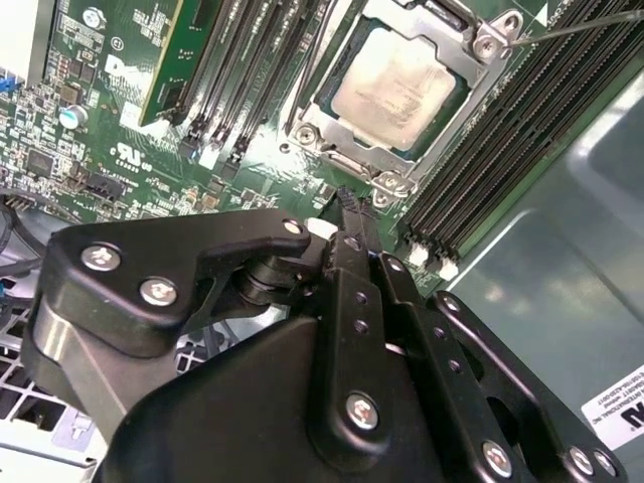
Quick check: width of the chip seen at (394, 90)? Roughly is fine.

0.04 m

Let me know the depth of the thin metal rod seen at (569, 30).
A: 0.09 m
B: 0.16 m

B

